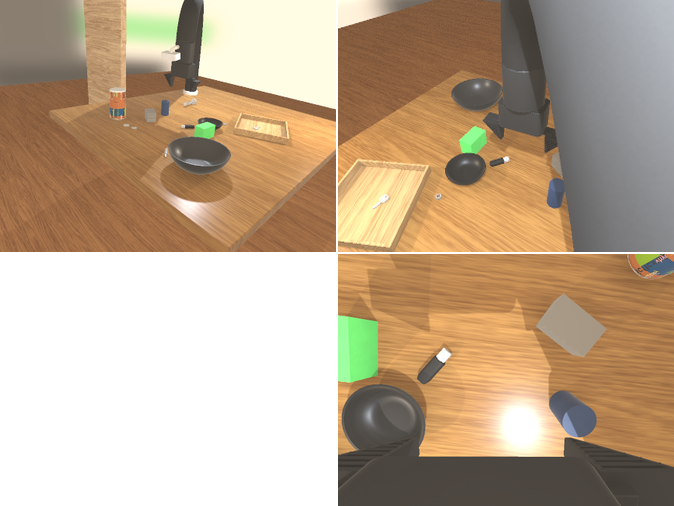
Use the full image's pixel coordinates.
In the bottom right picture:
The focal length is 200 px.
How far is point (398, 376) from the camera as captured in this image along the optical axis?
0.849 ft

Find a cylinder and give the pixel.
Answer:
[572, 414]

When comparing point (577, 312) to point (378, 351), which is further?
point (378, 351)

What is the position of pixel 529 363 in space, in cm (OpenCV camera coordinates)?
(3.1, -2.1, 25.7)

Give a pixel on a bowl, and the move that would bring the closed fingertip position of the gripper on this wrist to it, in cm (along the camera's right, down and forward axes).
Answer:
(381, 417), offset (-15.6, 0.6, 13.5)

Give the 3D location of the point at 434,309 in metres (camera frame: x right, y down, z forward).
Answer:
(-0.088, -0.087, 0.244)

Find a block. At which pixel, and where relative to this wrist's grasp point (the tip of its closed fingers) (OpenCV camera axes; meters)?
(571, 326), offset (0.079, -0.100, 0.081)

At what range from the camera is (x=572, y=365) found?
0.258 meters

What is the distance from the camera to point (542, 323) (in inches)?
8.27

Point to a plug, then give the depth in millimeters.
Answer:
(434,366), 244 millimeters

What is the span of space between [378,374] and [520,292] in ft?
0.685

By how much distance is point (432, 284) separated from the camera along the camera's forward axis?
0.238m

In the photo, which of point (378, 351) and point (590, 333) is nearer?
point (590, 333)

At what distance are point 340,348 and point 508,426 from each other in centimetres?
21.1

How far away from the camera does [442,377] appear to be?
25.9 centimetres

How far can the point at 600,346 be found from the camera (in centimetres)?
25.4

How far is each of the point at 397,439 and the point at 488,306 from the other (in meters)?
0.213

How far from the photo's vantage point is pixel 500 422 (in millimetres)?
272

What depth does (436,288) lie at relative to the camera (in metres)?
0.239

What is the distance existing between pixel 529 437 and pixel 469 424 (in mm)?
86

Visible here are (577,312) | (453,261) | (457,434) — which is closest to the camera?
(577,312)
